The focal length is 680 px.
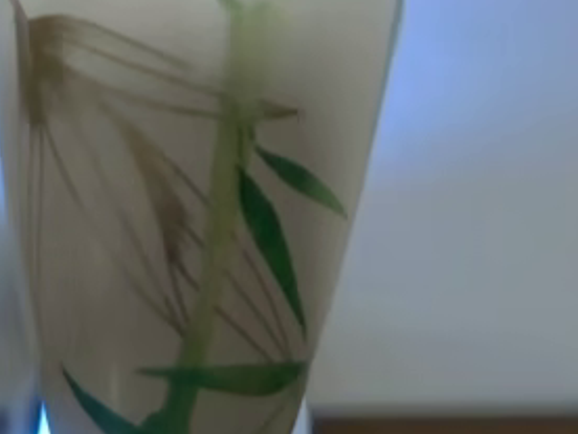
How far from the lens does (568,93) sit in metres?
0.184

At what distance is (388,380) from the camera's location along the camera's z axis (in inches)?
10.78

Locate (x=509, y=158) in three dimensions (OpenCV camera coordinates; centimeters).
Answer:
(5.8, -1.5, 19.8)

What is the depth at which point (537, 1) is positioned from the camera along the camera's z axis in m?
0.169

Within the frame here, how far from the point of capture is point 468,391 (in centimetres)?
27.1

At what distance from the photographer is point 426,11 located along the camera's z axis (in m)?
0.170

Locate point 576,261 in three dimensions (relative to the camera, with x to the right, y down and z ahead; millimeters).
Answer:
(85, 14, 223)

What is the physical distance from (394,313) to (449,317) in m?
0.018

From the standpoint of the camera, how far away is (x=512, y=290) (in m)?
0.233

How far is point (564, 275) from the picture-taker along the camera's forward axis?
0.227 meters

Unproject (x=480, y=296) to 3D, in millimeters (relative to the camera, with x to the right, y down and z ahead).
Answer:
(61, 27, 236)

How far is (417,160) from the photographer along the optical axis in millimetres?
200

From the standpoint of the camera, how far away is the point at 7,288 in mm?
250

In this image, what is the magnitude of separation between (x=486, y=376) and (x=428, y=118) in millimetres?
119
